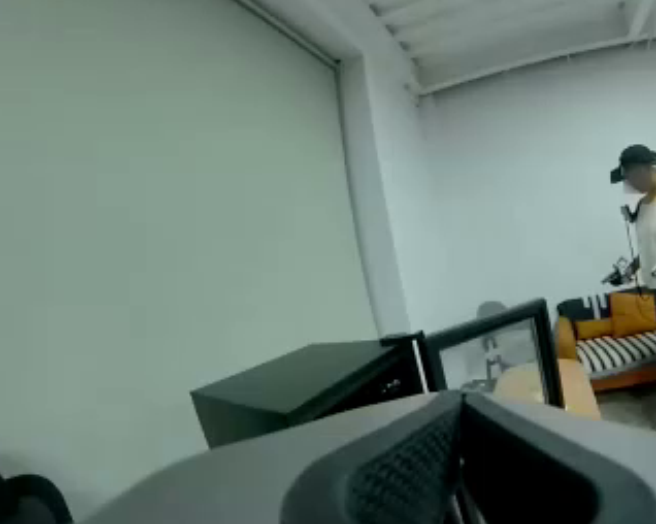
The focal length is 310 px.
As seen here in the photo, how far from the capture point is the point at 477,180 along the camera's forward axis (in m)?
2.337

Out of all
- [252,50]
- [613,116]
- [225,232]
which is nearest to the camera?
[225,232]

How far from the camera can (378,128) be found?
6.082 feet

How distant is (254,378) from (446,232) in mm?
2205

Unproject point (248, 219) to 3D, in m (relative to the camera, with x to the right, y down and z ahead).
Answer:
(-0.315, -0.162, 1.298)

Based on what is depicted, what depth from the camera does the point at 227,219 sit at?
1223 millimetres

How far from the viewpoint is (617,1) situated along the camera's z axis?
1194mm

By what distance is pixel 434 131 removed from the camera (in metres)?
2.539

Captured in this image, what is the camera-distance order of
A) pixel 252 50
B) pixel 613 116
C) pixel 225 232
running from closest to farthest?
pixel 225 232, pixel 252 50, pixel 613 116

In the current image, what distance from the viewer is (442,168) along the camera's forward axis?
2511 millimetres

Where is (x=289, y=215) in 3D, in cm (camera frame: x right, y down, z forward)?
(-17.6, -20.7, 147.9)

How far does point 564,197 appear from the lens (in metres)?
1.921

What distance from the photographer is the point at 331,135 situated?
1.824 m

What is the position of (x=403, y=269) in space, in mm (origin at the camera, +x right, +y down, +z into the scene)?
(427, 45, 1793)

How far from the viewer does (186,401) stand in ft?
3.214

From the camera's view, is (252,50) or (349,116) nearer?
(252,50)

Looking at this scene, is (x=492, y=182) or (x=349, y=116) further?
(x=492, y=182)

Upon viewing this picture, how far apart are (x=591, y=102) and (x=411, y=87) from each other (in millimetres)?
1579

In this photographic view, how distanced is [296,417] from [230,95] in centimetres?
126.4

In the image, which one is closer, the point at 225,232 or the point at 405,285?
the point at 225,232

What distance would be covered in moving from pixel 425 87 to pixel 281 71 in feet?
5.020

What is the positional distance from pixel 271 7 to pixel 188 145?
0.953m

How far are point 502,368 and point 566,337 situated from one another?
1518 millimetres
